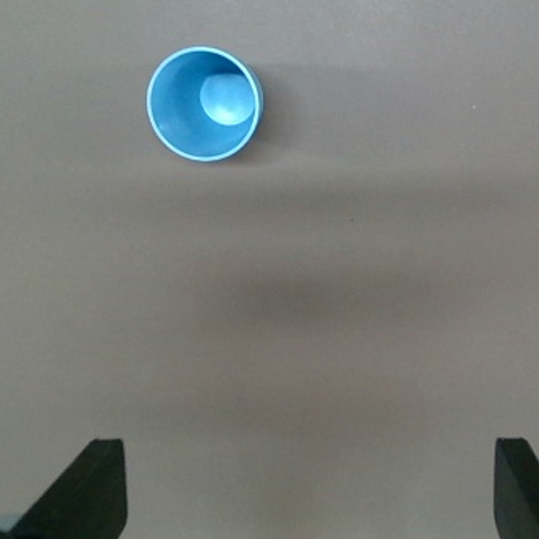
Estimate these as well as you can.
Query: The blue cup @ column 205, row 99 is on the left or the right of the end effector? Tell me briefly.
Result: Hmm, left.
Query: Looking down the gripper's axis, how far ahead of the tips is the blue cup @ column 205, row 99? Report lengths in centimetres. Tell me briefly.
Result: 38.3 centimeters forward.
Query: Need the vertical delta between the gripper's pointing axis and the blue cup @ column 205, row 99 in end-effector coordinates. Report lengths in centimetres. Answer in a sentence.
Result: You need 12.8 centimeters up.
